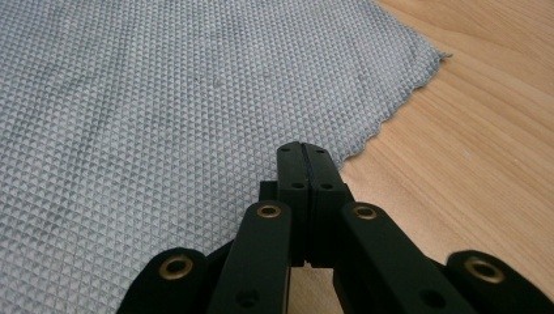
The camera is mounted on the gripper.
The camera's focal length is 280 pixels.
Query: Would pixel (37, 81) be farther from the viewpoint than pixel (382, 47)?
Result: No
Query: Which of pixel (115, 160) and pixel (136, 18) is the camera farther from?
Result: pixel (136, 18)
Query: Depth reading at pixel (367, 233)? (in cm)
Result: 6.2
